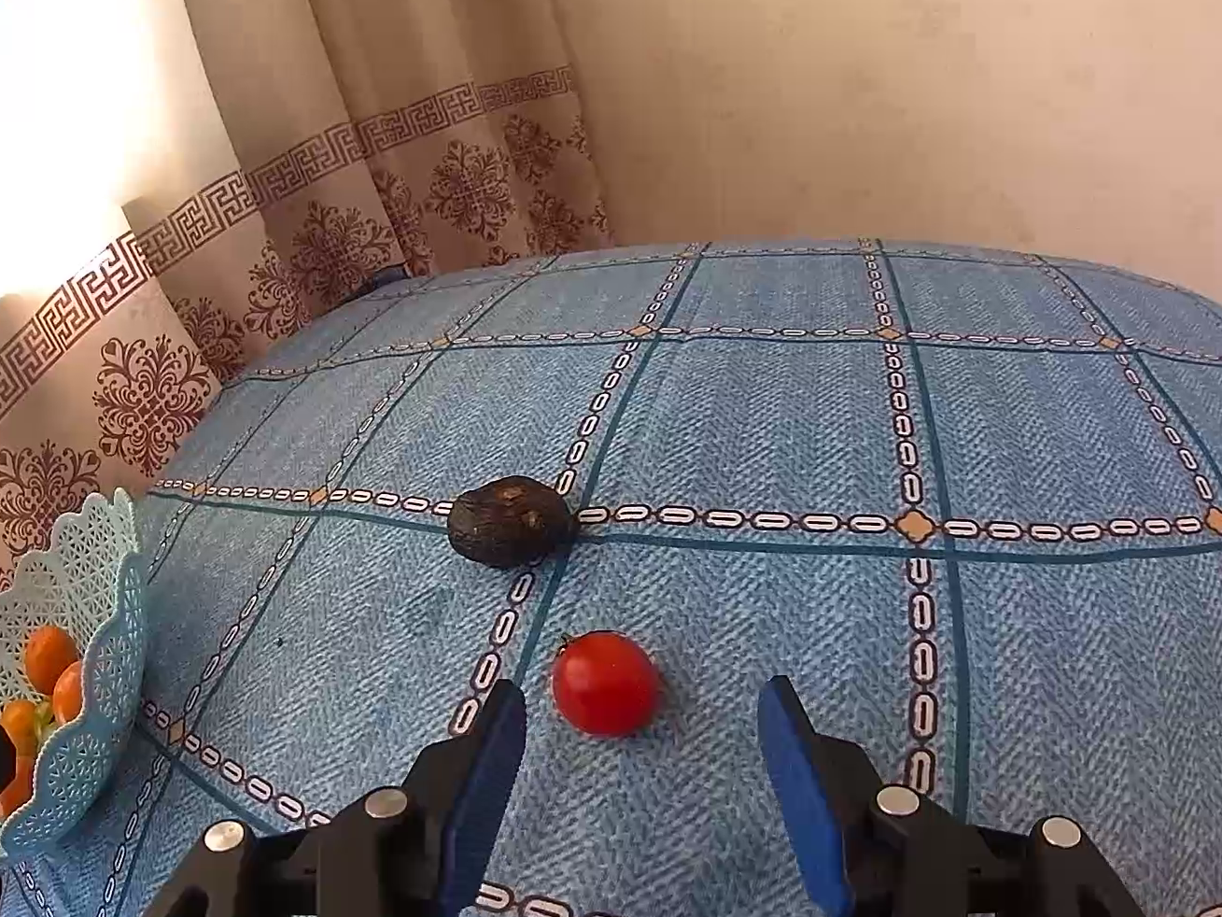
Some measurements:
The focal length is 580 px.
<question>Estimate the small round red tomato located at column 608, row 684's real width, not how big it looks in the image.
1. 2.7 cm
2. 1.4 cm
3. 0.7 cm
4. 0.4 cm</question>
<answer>1. 2.7 cm</answer>
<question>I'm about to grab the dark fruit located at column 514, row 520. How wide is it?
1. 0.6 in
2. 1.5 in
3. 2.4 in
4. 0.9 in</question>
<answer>2. 1.5 in</answer>
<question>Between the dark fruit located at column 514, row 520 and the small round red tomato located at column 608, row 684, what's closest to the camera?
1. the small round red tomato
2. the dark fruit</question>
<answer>1. the small round red tomato</answer>
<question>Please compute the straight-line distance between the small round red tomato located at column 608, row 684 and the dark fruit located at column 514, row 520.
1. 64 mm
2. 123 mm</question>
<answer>1. 64 mm</answer>
